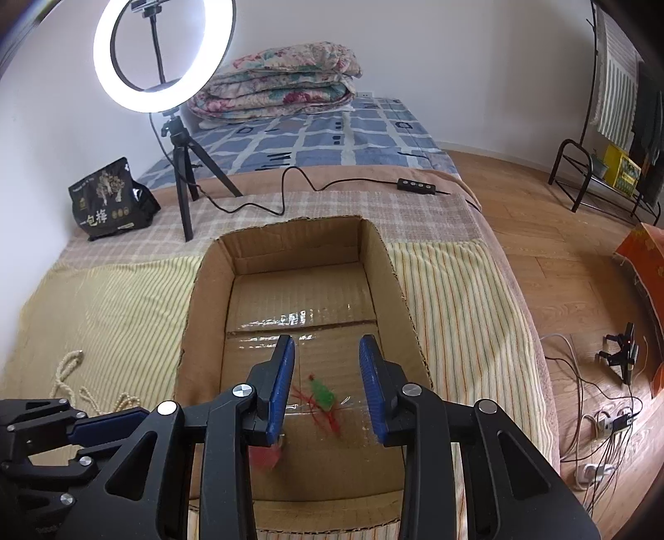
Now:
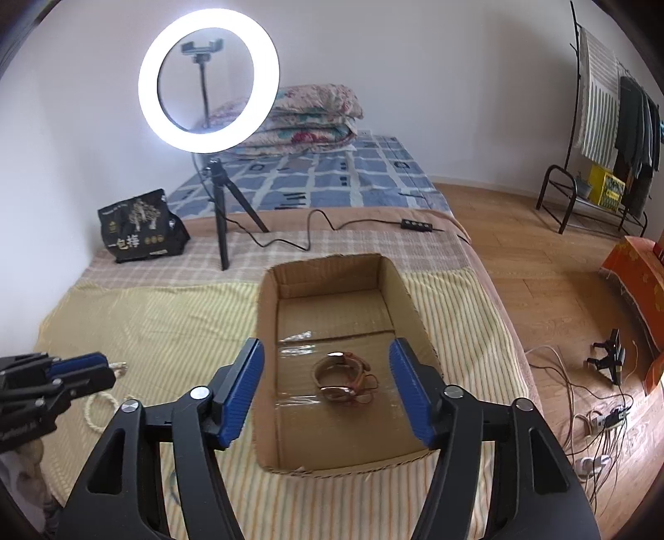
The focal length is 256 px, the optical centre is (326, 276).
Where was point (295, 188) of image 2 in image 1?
[281, 148]
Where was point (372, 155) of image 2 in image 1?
[371, 115]
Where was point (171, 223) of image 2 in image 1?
[136, 194]
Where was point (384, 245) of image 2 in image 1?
[375, 208]
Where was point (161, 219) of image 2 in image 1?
[125, 190]
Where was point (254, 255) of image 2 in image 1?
[220, 223]
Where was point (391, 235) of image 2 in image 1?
[385, 196]
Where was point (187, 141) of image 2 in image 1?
[140, 101]
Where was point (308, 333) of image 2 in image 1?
[264, 321]
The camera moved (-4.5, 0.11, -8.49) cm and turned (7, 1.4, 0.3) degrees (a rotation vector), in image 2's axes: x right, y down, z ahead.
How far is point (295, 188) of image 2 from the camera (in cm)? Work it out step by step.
Same point in image 1: (281, 148)
Lens distortion: too large to triangulate
Estimated depth ~ 75.9 cm
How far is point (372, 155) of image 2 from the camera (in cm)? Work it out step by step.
Same point in image 1: (371, 115)
Lens distortion: too large to triangulate
Estimated depth ~ 102.9 cm
